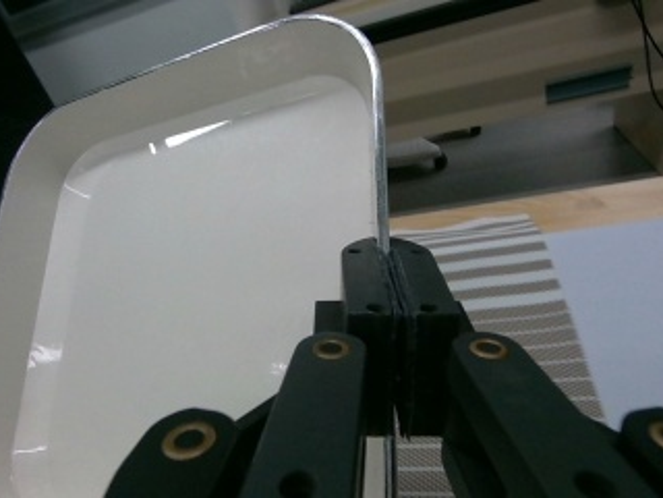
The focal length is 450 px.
1. Length of the straight line joining pixel (x=52, y=472) and pixel (x=21, y=316)? Report lengths in cm.
7.5 cm
2. Pixel (x=512, y=21): how much farther than pixel (x=21, y=316)? Report lengths in cm.
92.7 cm
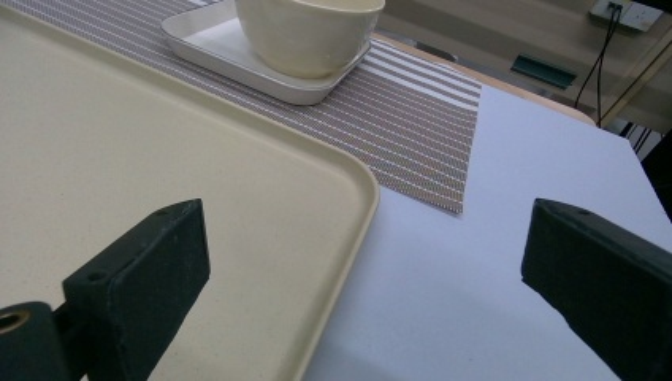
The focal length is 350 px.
3. Length of the straight line joining pixel (x=254, y=83) and pixel (x=298, y=304)? Report lengths in cm.
17.3 cm
4. Pixel (x=604, y=29): how much farther than pixel (x=511, y=284)? Report lengths in cm.
90.8 cm
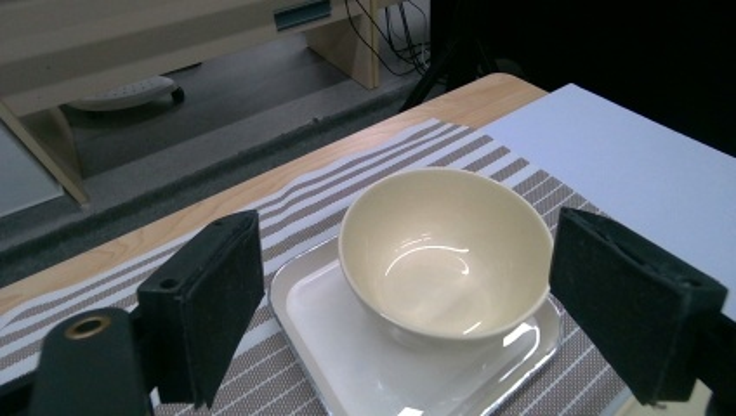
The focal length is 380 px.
5. Length of the straight line joining pixel (x=695, y=118) and pixel (x=434, y=304)? Report lengths in cm.
100.7 cm
